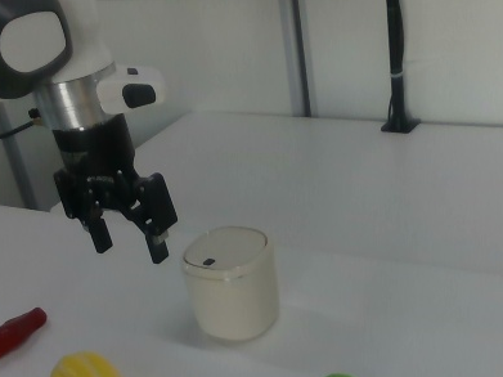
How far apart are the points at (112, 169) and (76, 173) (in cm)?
3.8
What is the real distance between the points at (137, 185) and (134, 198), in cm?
2.9
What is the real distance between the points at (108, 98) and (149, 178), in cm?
9.1
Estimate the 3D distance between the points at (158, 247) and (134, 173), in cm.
8.6
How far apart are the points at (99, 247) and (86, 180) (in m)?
0.092
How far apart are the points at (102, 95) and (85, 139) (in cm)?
4.9
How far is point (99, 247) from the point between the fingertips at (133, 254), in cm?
4.4
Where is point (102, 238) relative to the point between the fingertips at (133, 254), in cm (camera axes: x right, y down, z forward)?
-3.9, -1.9, 1.3
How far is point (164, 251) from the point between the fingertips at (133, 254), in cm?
5.3
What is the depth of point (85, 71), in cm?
75.0
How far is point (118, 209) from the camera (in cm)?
84.0
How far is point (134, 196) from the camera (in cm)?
84.7
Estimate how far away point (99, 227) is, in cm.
90.7
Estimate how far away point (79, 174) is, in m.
0.810
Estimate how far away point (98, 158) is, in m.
0.798
